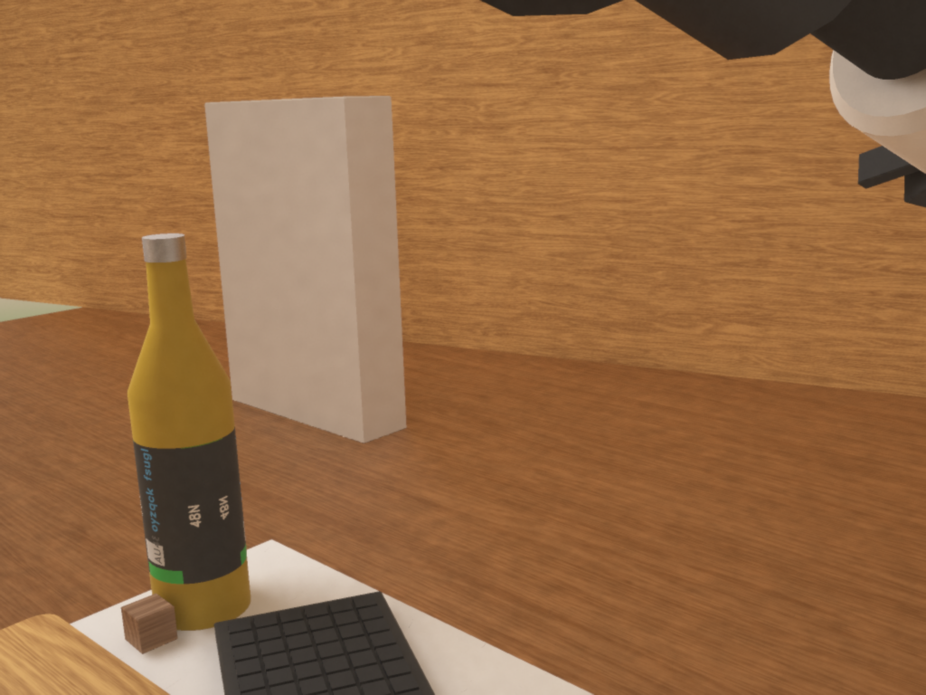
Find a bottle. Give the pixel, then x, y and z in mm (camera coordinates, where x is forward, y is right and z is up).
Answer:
[186, 453], at (691, -204, -78)

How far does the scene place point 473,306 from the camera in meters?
3.964

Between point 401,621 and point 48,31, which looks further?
point 48,31

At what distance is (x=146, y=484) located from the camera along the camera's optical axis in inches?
27.69

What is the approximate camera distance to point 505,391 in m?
3.403

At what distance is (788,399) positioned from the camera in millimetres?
3218

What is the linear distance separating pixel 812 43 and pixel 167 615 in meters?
3.029

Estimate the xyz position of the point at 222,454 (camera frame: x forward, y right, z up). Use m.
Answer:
(0.710, -0.182, -0.081)

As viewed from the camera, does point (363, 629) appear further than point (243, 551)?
No

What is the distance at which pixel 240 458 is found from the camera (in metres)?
2.821

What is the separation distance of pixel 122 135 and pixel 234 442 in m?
4.407

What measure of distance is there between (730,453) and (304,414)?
1.359m

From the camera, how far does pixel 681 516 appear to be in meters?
2.340

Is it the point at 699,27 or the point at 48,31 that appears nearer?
the point at 699,27

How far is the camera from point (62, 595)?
6.692 feet

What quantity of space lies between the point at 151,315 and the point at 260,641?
0.250 meters

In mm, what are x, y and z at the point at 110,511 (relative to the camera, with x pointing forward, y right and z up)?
(2467, -928, -433)

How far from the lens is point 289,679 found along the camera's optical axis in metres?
0.626
